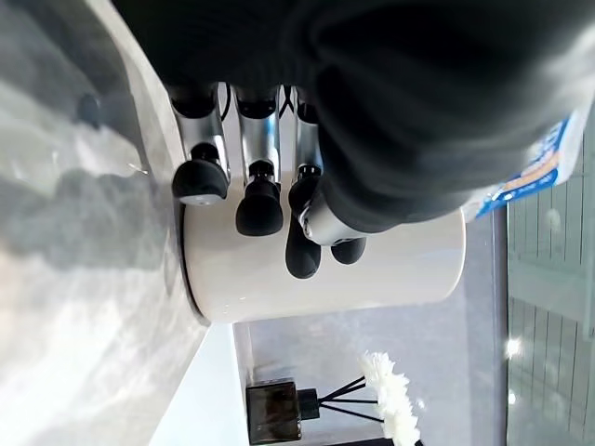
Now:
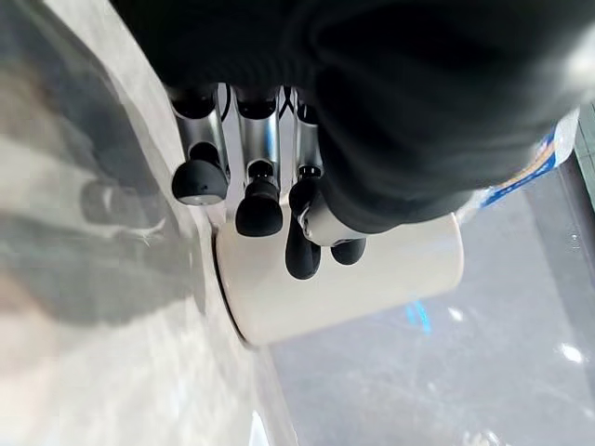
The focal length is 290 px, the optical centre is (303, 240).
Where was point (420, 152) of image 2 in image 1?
on the gripper
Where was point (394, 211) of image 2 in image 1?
on the gripper
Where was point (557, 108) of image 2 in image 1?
on the gripper
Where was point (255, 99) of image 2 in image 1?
on the gripper
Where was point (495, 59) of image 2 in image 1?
on the gripper
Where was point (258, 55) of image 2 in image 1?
on the gripper
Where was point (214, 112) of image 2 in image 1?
on the gripper
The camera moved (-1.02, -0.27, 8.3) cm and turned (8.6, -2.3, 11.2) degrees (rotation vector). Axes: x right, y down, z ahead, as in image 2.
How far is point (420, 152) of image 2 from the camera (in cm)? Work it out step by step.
Same point in image 1: it moves with the camera, so can't triangulate
Estimated depth ≈ 5.2 cm
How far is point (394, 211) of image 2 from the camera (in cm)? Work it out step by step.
Same point in image 1: it moves with the camera, so can't triangulate
Estimated depth ≈ 6.9 cm
